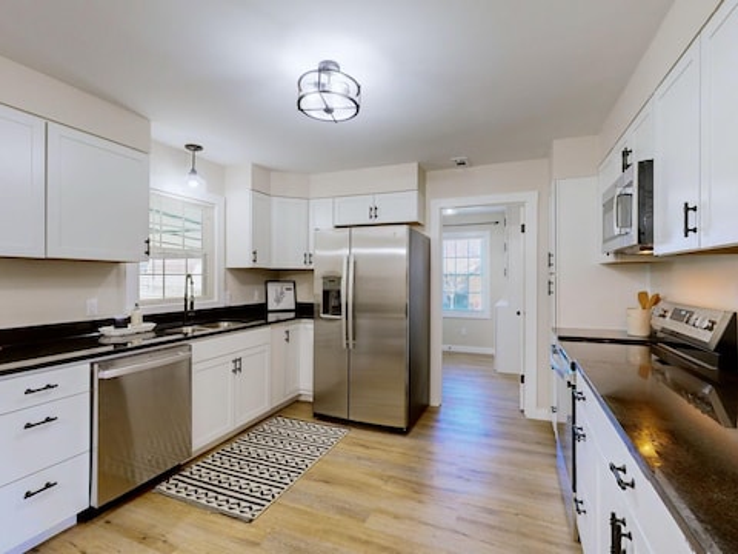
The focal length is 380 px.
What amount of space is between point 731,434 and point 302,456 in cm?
253

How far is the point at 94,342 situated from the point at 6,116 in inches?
51.8

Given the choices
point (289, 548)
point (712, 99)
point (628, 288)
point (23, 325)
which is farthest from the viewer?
point (628, 288)

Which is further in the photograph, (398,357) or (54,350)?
(398,357)

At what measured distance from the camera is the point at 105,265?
2750mm

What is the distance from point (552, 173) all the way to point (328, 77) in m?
2.17

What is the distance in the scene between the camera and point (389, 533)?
203 centimetres

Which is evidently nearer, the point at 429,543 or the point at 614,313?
the point at 429,543

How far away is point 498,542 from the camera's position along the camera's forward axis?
194 cm

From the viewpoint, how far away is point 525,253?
3598 millimetres

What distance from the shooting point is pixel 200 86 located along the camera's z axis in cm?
228

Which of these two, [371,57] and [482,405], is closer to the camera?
[371,57]

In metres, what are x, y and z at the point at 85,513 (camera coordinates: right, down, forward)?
(-1.55, 1.29, 2.09)

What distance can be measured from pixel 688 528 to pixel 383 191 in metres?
3.47

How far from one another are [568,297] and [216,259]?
3233 mm

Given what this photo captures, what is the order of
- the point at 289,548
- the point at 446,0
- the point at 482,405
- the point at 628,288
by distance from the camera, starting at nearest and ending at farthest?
the point at 446,0, the point at 289,548, the point at 628,288, the point at 482,405

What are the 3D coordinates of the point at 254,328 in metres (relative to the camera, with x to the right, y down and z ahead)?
(-1.00, 0.45, 3.34)

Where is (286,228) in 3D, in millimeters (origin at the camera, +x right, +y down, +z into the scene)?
(-886, -520, 4109)

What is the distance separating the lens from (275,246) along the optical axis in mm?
4066

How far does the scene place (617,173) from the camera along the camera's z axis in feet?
7.92

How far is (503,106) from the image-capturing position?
2.54 meters

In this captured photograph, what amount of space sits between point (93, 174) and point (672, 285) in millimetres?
3676

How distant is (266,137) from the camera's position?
3.09 metres
